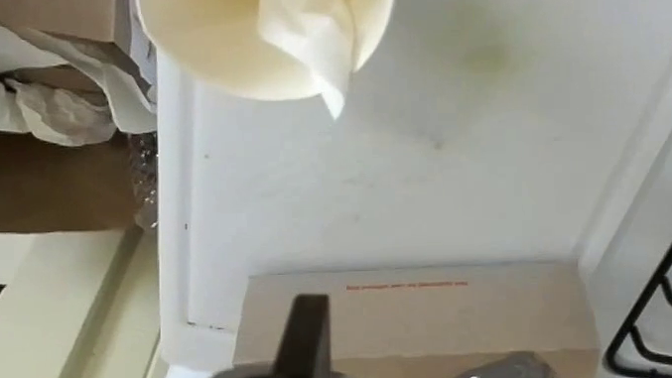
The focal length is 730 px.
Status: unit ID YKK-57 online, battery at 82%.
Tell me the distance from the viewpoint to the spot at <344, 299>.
0.458 m
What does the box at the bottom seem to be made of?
Cardboard
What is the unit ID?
YKK-57
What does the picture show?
A white surface with a cream container holding white tissue at the top, a cardboard box with red print at the bottom, more boxes and crumpled paper on the left, and a black metal grate on the right.
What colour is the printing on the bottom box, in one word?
Red
